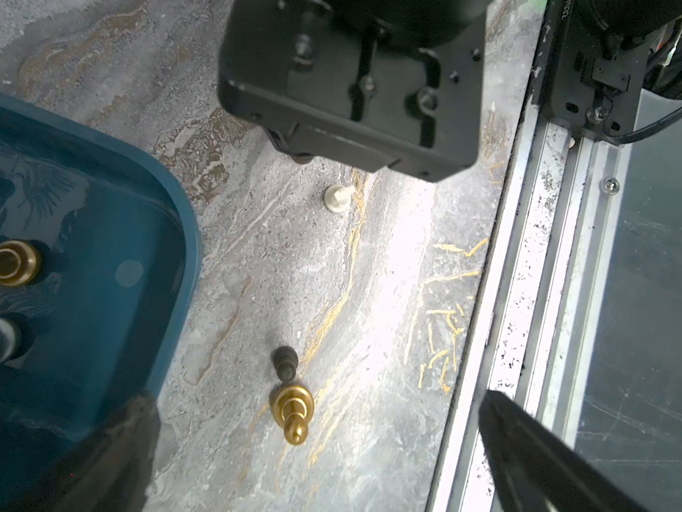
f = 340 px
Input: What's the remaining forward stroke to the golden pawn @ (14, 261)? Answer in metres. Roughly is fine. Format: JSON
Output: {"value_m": 0.09}
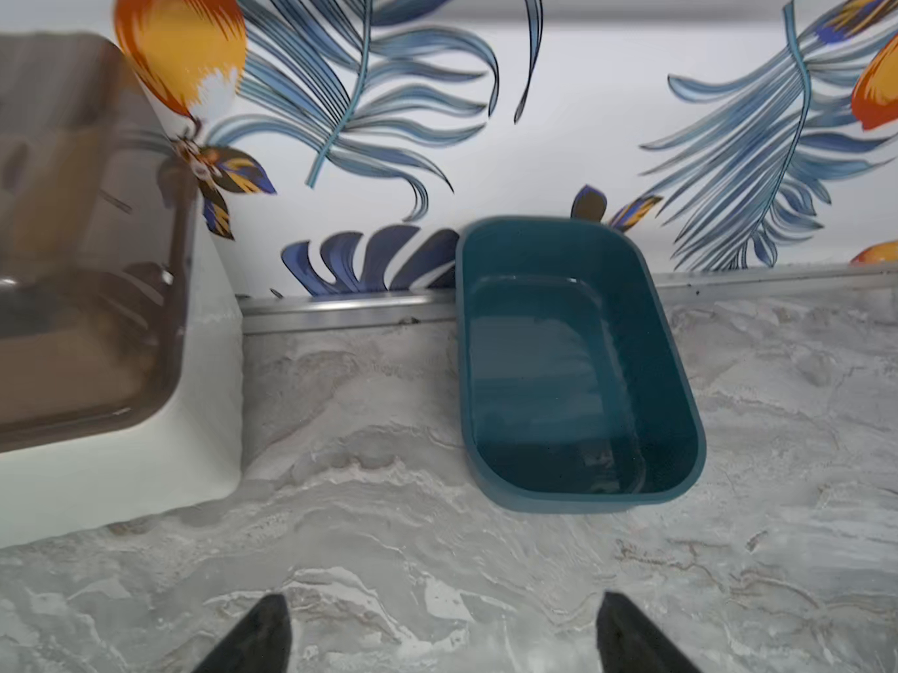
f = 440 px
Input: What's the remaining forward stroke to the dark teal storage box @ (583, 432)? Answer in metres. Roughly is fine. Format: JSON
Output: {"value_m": 0.24}
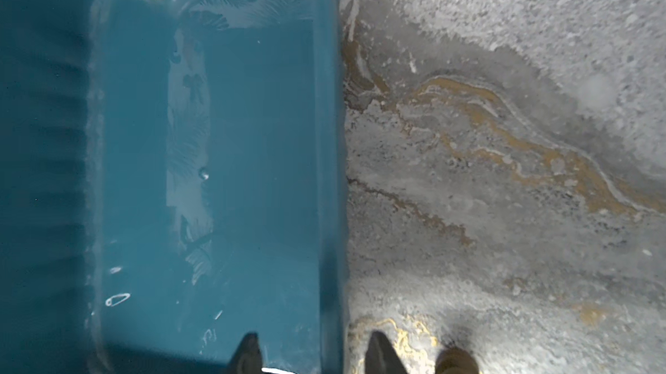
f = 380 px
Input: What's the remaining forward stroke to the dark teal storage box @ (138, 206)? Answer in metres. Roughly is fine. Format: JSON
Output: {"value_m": 0.09}
